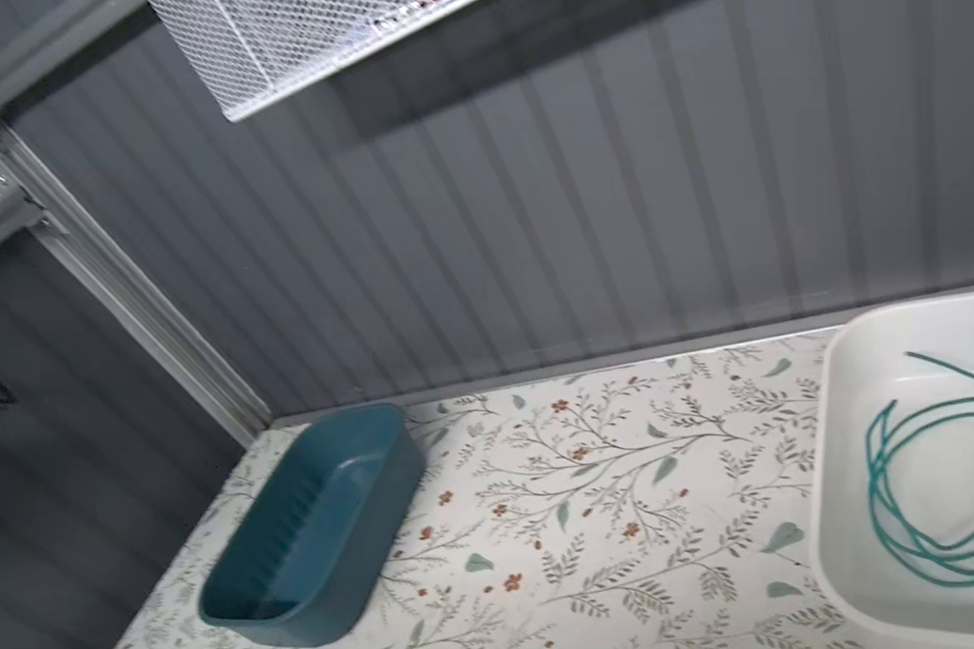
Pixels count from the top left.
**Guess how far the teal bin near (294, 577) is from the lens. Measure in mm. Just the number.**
652

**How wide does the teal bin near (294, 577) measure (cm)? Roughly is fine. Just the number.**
25

